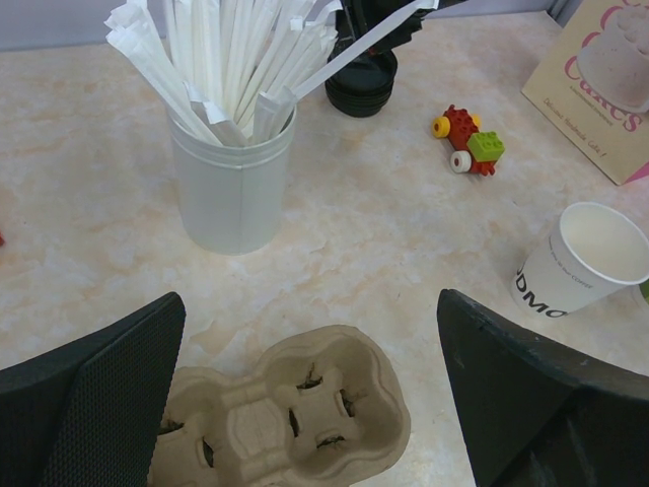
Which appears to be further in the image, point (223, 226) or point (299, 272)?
point (299, 272)

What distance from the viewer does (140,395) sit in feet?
0.354

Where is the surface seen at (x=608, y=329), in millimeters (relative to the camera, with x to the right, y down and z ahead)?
(308, 93, 482)

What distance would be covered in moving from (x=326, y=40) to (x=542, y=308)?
0.339 metres

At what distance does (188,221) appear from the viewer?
0.433 metres

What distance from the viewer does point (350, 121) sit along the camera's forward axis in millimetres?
593

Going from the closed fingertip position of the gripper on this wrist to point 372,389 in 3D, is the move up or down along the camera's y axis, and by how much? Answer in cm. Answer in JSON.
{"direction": "down", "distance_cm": 8.8}

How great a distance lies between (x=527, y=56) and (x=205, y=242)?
66.4cm

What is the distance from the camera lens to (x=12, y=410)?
0.203 feet

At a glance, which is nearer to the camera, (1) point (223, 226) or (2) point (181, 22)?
(2) point (181, 22)

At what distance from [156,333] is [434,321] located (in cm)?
36.8

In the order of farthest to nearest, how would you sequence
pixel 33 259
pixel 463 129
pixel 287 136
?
1. pixel 463 129
2. pixel 33 259
3. pixel 287 136

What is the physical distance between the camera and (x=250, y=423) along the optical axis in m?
0.287

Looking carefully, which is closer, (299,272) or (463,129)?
(299,272)

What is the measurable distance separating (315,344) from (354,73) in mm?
406

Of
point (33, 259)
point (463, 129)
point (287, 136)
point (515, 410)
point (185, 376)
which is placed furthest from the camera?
point (463, 129)

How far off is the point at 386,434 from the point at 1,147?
49.6cm

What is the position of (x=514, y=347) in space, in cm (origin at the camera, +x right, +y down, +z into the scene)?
(4.0, 2.2, 9.4)

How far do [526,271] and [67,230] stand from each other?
1.539ft

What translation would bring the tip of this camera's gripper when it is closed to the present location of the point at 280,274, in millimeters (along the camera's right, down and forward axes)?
(-40, 12, 297)

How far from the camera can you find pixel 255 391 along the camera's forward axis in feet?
0.997

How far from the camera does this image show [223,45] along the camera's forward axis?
13.61 inches

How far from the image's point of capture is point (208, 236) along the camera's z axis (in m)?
0.426

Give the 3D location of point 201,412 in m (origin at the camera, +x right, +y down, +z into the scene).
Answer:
(-0.090, 0.123, 0.316)

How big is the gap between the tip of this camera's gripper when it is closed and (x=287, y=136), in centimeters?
22.8

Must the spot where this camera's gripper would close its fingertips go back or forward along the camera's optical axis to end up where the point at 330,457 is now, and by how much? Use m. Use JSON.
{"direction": "forward", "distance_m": 0.153}

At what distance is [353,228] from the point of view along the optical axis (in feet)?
1.623
